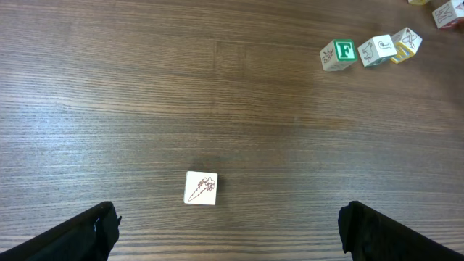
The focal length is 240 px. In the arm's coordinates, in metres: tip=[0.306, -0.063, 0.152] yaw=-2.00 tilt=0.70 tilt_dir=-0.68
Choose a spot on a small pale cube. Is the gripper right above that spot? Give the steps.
Small pale cube: at (200, 180)
Where the gripper would land: (202, 195)
Offset right in the picture: about -0.003 m
Offset up in the picture: about 0.014 m
Picture right, in the arm's axes = (cos(yaw), sin(yaw)) = (cos(-2.00), sin(-2.00)) = (-0.416, -0.909)
Picture up, in the arm's axes = (-sin(yaw), cos(yaw)) = (0.909, -0.416)
Move = offset right * picture right + offset up * picture up = -0.003 * (-0.416, -0.909) + 0.014 * (0.909, -0.416) = (0.014, -0.003) m
Goal = tip + move = (0.306, -0.063) + (0.014, -0.003) = (0.320, -0.066) m
Distance to move = sqrt(0.014^2 + (-0.003)^2) = 0.014 m
Lined up (within 0.02 m)? 0.014 < 0.02, so yes
